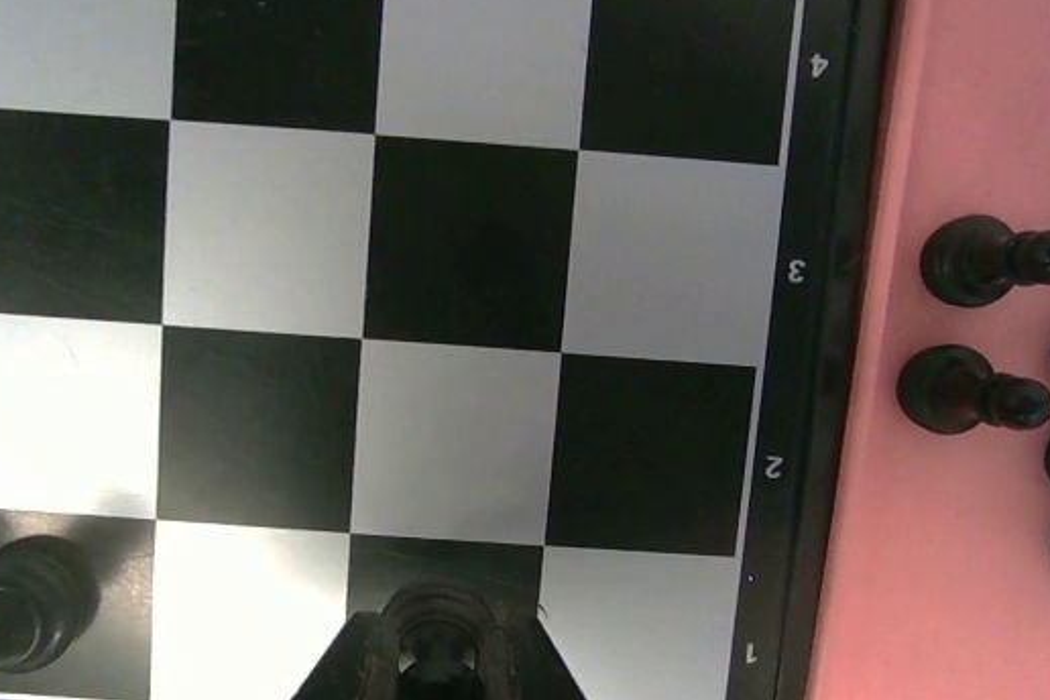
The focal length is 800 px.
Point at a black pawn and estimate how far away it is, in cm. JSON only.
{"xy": [973, 259], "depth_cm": 12.9}
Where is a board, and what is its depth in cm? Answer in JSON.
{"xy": [300, 249], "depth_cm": 12.4}
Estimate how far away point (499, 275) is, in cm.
12.5
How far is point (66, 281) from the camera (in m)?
0.12
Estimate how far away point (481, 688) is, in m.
0.09
